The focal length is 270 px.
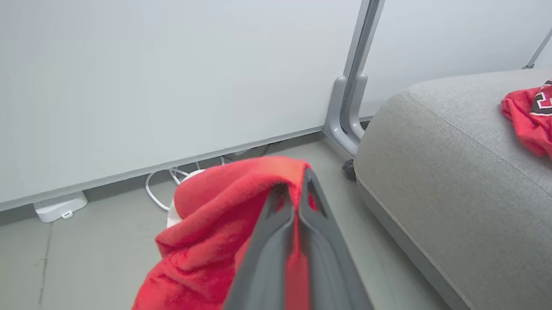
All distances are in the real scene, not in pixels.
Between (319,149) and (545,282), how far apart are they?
25.17 inches

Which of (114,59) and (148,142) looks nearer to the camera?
(114,59)

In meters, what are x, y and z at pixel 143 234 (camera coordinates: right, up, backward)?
(-0.287, -0.175, -0.610)

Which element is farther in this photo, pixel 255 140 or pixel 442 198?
pixel 255 140

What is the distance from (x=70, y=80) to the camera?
0.480 metres

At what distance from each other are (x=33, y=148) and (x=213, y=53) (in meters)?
0.376

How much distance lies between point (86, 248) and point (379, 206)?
2.044ft

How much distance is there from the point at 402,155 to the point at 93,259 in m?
0.640

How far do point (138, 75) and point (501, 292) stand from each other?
2.272 feet

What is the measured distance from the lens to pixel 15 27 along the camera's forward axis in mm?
406

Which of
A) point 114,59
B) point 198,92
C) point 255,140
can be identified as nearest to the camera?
point 114,59

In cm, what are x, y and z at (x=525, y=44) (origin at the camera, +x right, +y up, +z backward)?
(103.5, 46.6, -99.4)

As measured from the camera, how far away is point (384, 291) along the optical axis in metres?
0.530

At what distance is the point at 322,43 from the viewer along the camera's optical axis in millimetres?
645

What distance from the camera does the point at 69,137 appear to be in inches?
21.25

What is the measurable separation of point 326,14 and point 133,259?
66.9 cm

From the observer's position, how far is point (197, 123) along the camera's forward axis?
0.642m

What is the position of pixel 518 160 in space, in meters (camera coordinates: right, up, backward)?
(0.335, -0.007, -0.334)

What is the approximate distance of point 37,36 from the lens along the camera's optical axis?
42.4cm

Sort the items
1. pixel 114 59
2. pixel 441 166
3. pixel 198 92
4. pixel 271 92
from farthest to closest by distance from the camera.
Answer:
pixel 271 92, pixel 198 92, pixel 114 59, pixel 441 166

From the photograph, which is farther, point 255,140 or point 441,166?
point 255,140

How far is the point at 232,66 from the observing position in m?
0.588

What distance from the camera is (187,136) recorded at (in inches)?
25.66
